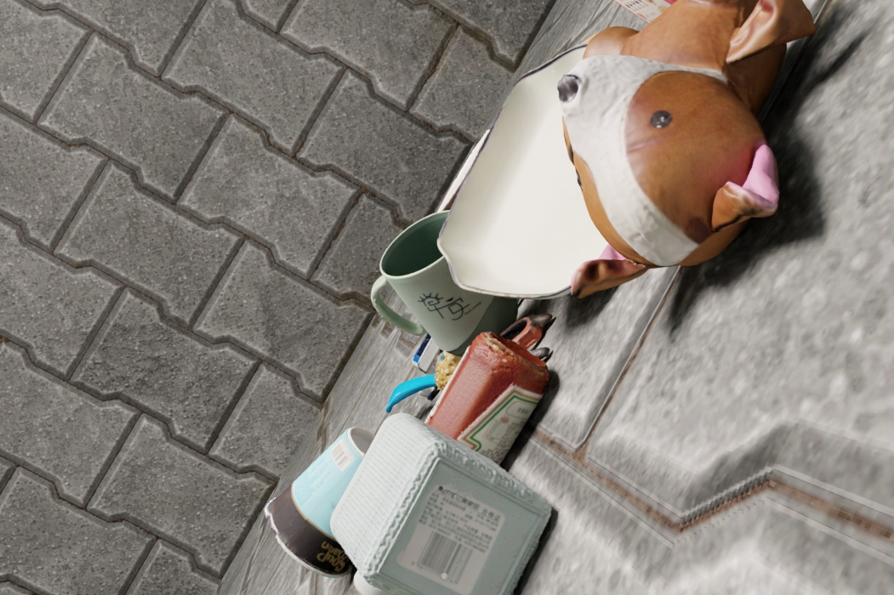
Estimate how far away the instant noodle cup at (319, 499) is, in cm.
79.4
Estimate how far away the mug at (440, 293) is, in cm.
66.9
